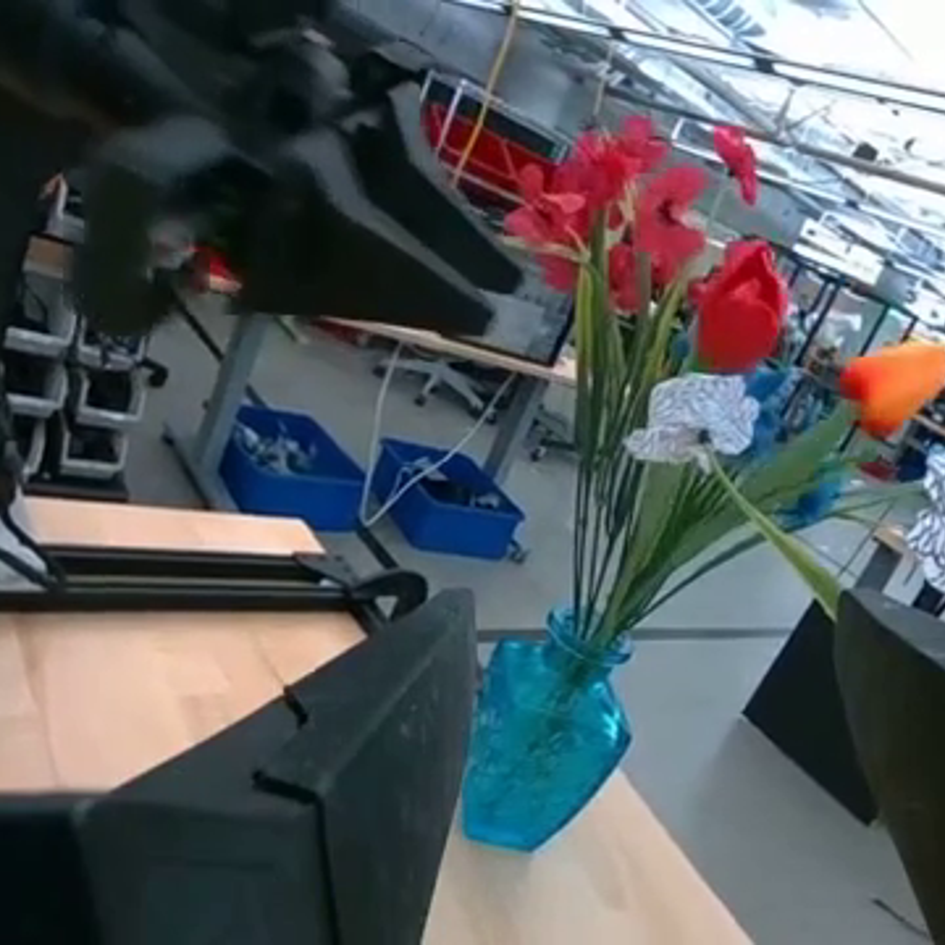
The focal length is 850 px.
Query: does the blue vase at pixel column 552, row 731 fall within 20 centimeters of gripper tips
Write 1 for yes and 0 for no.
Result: 0
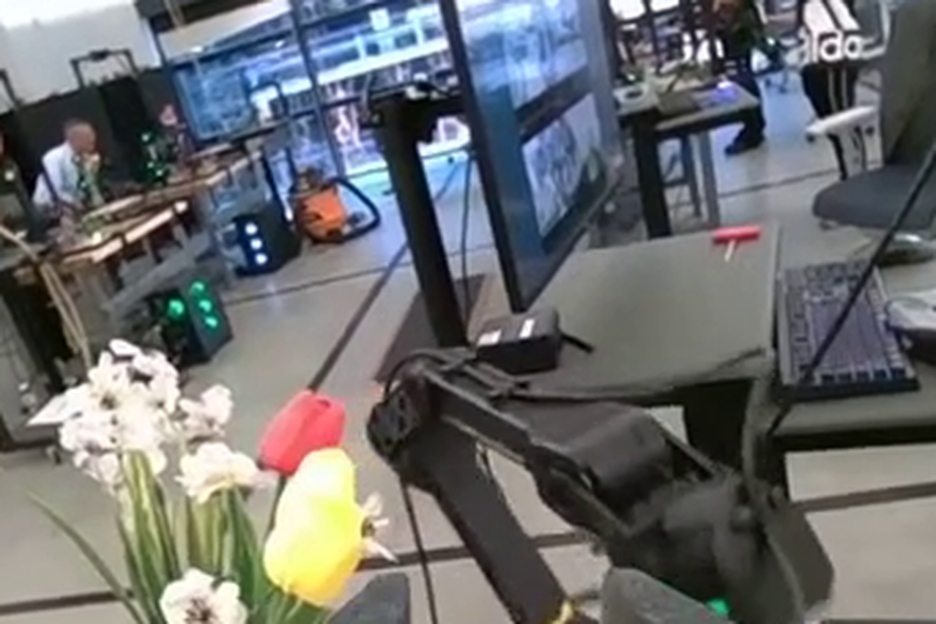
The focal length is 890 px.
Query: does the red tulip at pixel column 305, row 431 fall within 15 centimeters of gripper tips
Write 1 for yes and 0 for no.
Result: 0
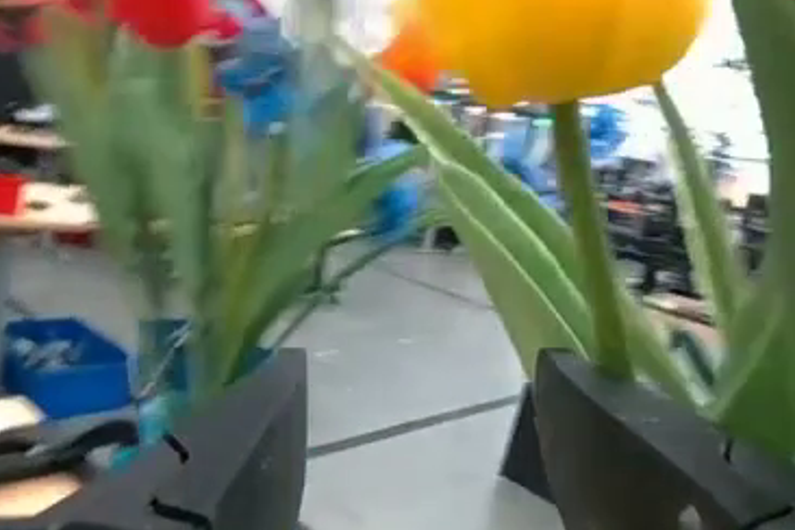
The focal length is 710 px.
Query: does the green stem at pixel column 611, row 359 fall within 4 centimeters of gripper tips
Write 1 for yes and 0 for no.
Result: 1
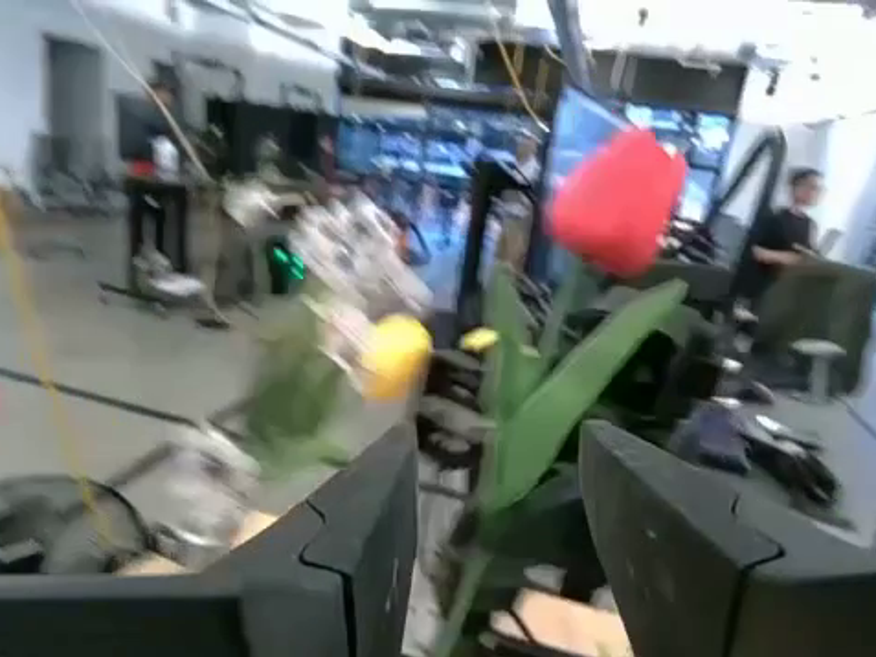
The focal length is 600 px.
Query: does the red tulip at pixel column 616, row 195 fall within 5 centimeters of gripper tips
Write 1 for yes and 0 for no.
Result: 0
